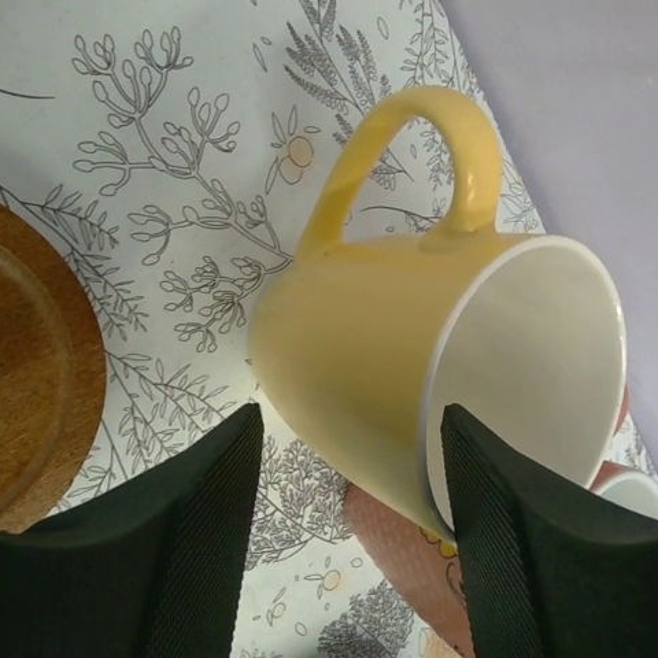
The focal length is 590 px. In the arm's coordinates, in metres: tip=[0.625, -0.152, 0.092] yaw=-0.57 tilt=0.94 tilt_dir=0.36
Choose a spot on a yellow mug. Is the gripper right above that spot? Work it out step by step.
Yellow mug: pixel (383, 344)
Spot straight below the gripper: (351, 409)
Gap right in the picture ≈ -0.002 m
Gap up in the picture ≈ 0.019 m
Picture right, in the arm's axes = (cos(yaw), sin(yaw)) = (cos(-0.57), sin(-0.57)) = (0.842, -0.540)
Picture up, in the arm's axes = (-sin(yaw), cos(yaw)) = (0.540, 0.842)
Move = gap right × picture right + gap up × picture up = -0.002 × (0.842, -0.540) + 0.019 × (0.540, 0.842) = (0.009, 0.017) m
New position = tip + move = (0.625, -0.152) + (0.009, 0.017) = (0.634, -0.135) m
Distance to move = √(0.009² + 0.017²) = 0.019 m
Lined up (within 0.02 m)? 0.019 < 0.02, so yes
